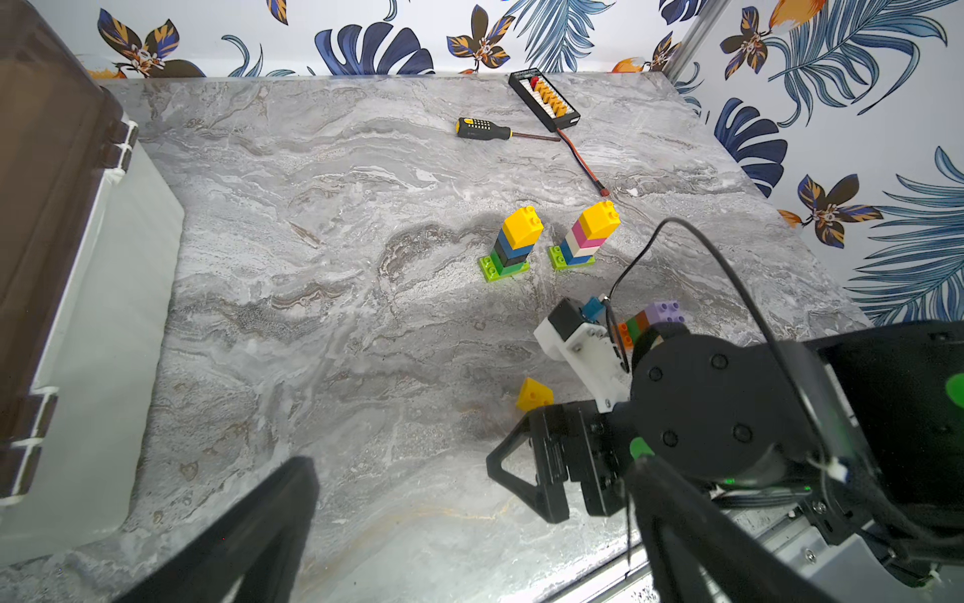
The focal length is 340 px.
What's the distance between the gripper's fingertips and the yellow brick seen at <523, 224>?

31.3 centimeters

